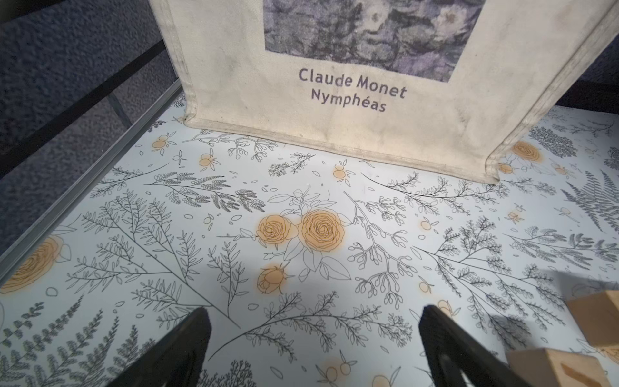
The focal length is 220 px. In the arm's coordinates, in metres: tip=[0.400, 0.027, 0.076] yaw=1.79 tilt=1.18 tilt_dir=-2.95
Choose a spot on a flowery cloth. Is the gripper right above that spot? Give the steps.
Flowery cloth: pixel (314, 245)
Spot straight below the gripper: (305, 340)
Error right in the picture ≈ 0.007 m
Error up in the picture ≈ 0.063 m
Picture right, in the arm's axes = (cos(yaw), sin(yaw)) = (cos(1.79), sin(1.79)) = (-0.217, 0.976)
Picture up, in the arm's axes = (-sin(yaw), cos(yaw)) = (-0.976, -0.217)
Move = error right × picture right + error up × picture up = 0.007 × (-0.217, 0.976) + 0.063 × (-0.976, -0.217) = (-0.063, -0.007) m
Target = tip + move = (0.400, 0.027) + (-0.063, -0.007) = (0.337, 0.020) m
Length of the move = √((-0.063)² + (-0.007)²) = 0.063 m
Lined up (within 0.02 m)? 0.063 ≥ 0.02, so no
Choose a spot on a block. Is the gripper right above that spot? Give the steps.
Block: pixel (546, 367)
Spot straight below the gripper: (305, 340)
Error right in the picture ≈ 0.137 m
Error up in the picture ≈ -0.015 m
Picture right, in the arm's axes = (cos(yaw), sin(yaw)) = (cos(1.79), sin(1.79)) = (-0.217, 0.976)
Picture up, in the arm's axes = (-sin(yaw), cos(yaw)) = (-0.976, -0.217)
Move = error right × picture right + error up × picture up = 0.137 × (-0.217, 0.976) + (-0.015) × (-0.976, -0.217) = (-0.015, 0.137) m
Target = tip + move = (0.400, 0.027) + (-0.015, 0.137) = (0.385, 0.164) m
Length of the move = √((-0.015)² + 0.137²) = 0.138 m
Lined up (within 0.02 m)? 0.138 ≥ 0.02, so no
